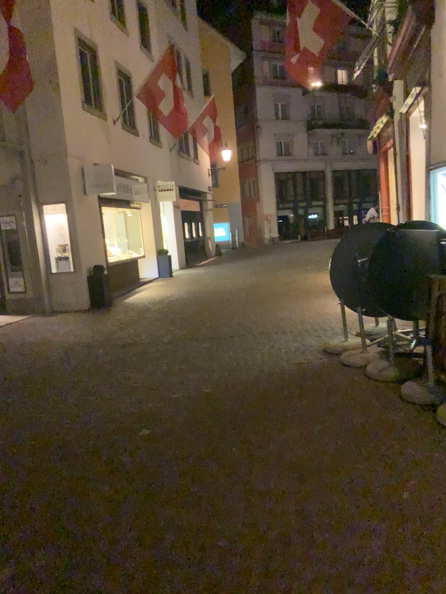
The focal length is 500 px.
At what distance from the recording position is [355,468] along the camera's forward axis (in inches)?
110

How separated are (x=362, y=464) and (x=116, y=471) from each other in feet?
5.04

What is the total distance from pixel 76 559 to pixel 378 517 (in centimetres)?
145

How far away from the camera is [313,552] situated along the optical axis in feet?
7.13

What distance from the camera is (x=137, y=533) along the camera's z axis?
8.16 ft

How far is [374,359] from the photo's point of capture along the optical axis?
180 inches

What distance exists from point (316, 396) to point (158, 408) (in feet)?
4.36

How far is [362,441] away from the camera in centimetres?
311

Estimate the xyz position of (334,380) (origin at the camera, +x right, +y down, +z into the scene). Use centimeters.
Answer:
(97, 78, 427)

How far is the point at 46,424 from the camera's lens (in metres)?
4.15

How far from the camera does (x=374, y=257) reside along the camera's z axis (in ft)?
15.7

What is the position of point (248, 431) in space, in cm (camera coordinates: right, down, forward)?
(19, 99, 348)

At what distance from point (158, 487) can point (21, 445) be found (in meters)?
1.47

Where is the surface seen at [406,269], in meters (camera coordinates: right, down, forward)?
(1.68, -0.19, 4.50)

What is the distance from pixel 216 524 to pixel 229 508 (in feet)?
0.46

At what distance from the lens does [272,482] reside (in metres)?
2.77

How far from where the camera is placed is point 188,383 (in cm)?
477
